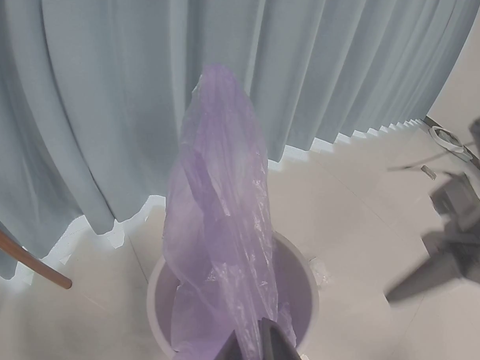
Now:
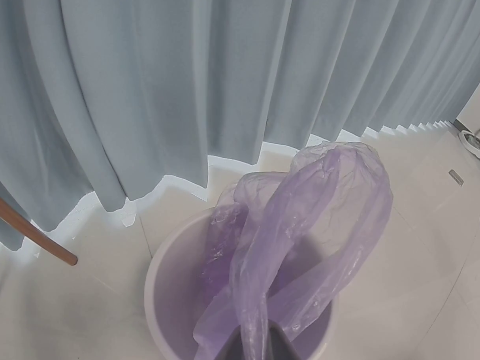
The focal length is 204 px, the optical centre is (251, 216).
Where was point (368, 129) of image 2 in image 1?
[340, 135]
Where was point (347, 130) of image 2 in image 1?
[320, 138]
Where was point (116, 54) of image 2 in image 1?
[100, 85]
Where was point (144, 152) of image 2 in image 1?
[130, 175]
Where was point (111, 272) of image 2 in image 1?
[106, 292]
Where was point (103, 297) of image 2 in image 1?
[100, 317]
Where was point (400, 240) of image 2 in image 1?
[378, 238]
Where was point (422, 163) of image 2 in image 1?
[394, 162]
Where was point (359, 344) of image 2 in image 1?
[348, 338]
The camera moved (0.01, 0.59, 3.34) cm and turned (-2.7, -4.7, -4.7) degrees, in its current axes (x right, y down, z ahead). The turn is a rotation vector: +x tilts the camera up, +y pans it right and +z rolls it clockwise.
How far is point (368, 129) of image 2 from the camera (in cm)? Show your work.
In image 1: (340, 135)
Lens distortion: too large to triangulate
Estimated depth ≈ 94.9 cm
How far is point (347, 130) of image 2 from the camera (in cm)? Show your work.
In image 1: (320, 138)
Lens distortion: too large to triangulate
Estimated depth ≈ 81.6 cm
